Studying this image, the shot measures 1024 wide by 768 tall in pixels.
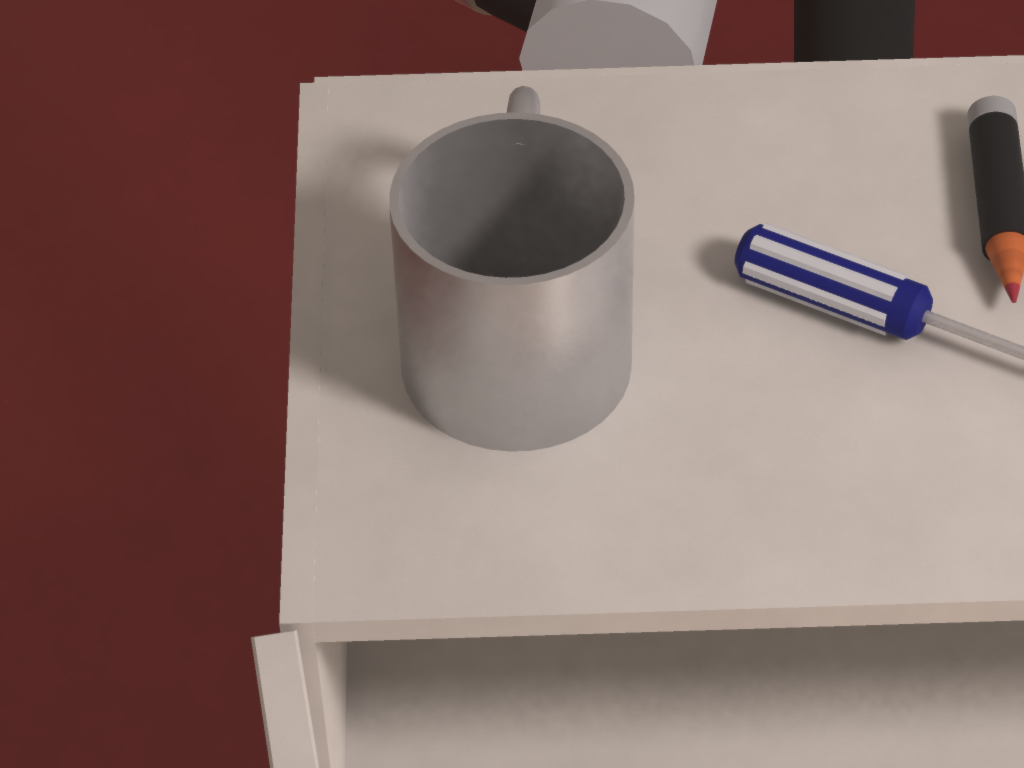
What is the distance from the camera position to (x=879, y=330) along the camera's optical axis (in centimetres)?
92.2

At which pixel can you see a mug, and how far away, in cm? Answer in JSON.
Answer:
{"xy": [515, 330], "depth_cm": 85.4}

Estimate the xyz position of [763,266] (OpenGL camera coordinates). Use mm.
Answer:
(83, 39, -929)

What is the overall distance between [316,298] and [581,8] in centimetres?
33.9

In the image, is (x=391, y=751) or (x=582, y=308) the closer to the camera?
(x=582, y=308)

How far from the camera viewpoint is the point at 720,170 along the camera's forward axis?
980mm

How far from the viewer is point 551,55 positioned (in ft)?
4.14

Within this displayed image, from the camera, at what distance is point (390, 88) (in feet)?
3.32

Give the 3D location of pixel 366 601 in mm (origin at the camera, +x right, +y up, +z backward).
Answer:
(-44, -66, -858)

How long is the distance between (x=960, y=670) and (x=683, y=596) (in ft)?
0.62

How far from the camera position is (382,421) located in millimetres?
906

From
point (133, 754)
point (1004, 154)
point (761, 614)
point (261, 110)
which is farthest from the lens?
point (261, 110)

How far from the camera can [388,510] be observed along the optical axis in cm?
88.2

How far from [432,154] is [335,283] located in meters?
0.08

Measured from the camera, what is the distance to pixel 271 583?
8.777ft

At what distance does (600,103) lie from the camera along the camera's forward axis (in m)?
1.00

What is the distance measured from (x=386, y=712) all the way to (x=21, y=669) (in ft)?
5.49

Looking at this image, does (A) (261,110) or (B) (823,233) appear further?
(A) (261,110)
